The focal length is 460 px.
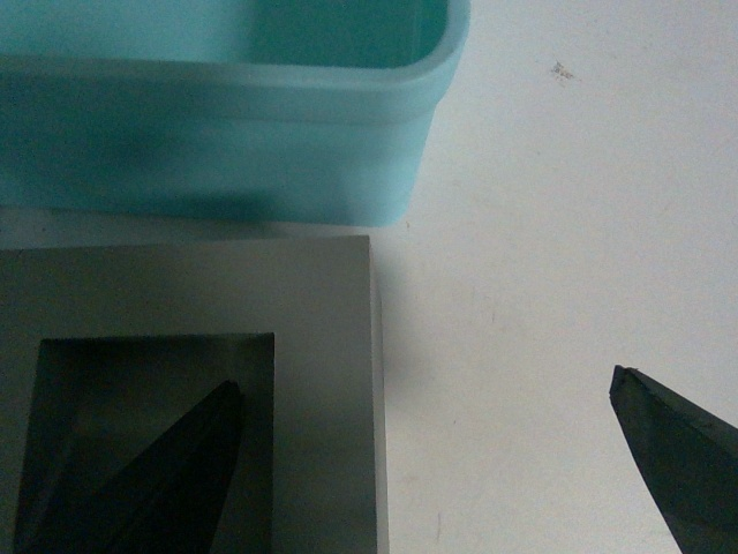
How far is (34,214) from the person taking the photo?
0.197m

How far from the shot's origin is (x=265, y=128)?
0.103 meters

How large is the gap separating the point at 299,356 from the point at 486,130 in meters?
0.142

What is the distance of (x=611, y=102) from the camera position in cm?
19.5

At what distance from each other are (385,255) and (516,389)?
0.234ft

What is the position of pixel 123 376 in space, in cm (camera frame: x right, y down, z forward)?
(-5.8, 2.2, 10.7)

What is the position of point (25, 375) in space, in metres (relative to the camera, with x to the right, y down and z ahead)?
(-0.073, 0.020, 0.097)

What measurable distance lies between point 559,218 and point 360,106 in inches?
4.83

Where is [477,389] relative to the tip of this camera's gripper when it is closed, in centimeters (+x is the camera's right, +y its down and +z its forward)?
(3.3, 1.8, 7.1)

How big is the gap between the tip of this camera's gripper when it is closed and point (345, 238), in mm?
35

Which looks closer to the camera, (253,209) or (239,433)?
(239,433)

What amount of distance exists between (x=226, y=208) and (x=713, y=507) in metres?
0.161

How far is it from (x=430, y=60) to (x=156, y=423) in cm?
9.8

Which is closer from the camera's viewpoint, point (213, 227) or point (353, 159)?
point (353, 159)

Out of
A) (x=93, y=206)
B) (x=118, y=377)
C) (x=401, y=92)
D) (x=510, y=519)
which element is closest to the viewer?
(x=401, y=92)

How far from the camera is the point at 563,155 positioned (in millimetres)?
190

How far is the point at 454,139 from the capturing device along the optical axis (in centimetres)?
19.4

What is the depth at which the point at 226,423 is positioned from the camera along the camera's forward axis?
0.090m

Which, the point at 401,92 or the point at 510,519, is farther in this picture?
the point at 510,519

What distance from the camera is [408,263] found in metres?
0.183

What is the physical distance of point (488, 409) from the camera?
0.558 feet

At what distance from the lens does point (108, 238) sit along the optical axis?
0.191m

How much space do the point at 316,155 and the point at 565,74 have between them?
142 millimetres

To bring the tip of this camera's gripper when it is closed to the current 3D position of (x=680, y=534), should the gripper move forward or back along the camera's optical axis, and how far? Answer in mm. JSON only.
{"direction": "back", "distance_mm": 17}

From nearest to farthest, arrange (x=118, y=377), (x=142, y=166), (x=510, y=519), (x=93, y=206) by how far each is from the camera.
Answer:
(x=118, y=377) → (x=142, y=166) → (x=510, y=519) → (x=93, y=206)

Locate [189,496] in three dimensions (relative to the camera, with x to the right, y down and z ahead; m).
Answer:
(-0.031, 0.036, 0.077)

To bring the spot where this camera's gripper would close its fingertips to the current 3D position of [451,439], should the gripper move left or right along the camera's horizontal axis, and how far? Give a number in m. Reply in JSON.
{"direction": "right", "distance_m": 0.022}
